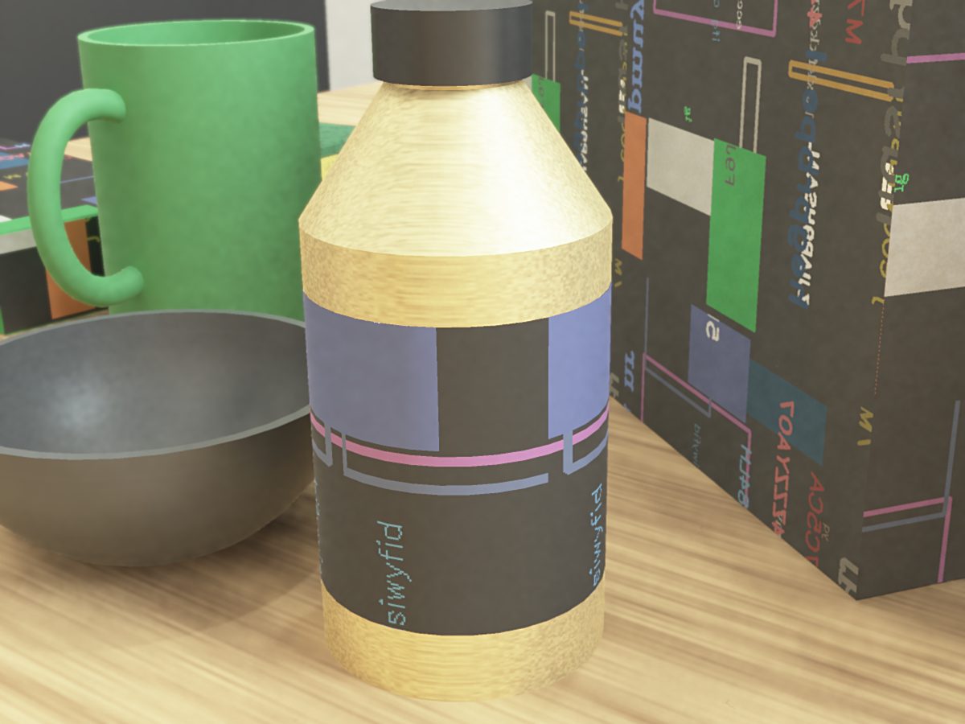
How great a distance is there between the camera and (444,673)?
0.259m

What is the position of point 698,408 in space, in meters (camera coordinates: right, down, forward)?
(0.058, 0.012, 0.355)

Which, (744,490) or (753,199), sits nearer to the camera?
(753,199)

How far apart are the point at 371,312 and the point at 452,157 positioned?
0.102ft

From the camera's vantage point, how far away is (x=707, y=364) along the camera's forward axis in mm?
347

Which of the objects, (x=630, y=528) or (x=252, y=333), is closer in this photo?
(x=630, y=528)

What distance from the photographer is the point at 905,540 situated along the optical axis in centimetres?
29.3

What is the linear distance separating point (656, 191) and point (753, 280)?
55mm

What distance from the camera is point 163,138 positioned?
1.399ft

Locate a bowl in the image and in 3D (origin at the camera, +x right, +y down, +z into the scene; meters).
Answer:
(153, 407), at (-0.091, 0.013, 0.365)

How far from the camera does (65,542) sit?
29.1cm

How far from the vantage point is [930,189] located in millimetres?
265

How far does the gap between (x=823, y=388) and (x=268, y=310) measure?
0.219 m

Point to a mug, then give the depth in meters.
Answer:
[187,166], 0.429 meters

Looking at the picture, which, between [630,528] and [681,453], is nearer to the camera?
[630,528]

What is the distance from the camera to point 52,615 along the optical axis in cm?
29.4

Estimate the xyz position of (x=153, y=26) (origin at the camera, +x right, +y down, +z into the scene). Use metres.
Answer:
(-0.119, -0.122, 0.480)

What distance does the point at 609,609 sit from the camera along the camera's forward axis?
0.293 meters

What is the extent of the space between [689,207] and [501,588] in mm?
134
